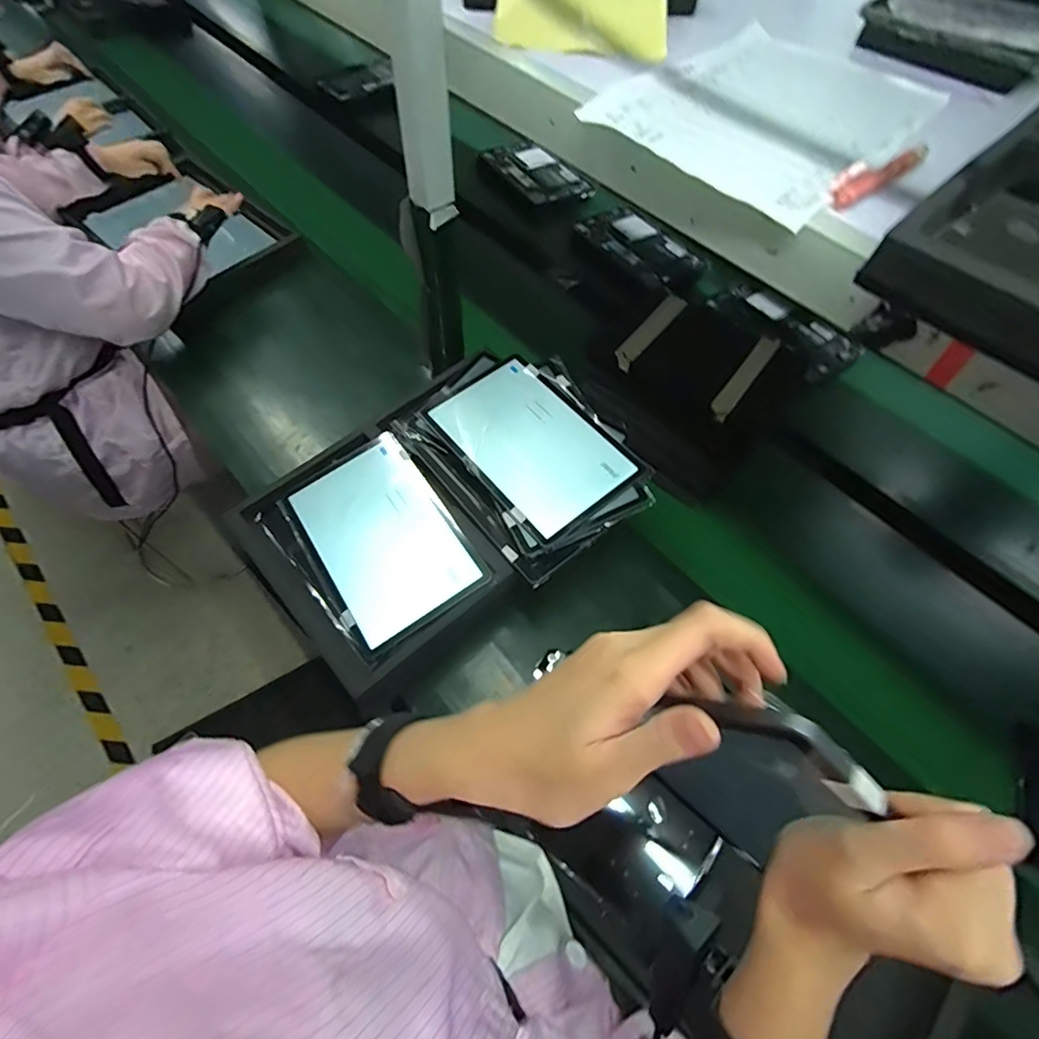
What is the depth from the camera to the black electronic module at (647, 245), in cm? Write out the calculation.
Opposite edges: (581, 219), (688, 291)
Actual span parallel to the image plane ≈ 26.8 cm
Span in pixels = √((688 - 581)² + (291 - 219)²) = 129 px
Focal length ≈ 530 px
Distance = focal length · actual span / span in pixels = 530 · 26.8 / 129 = 110.1 cm
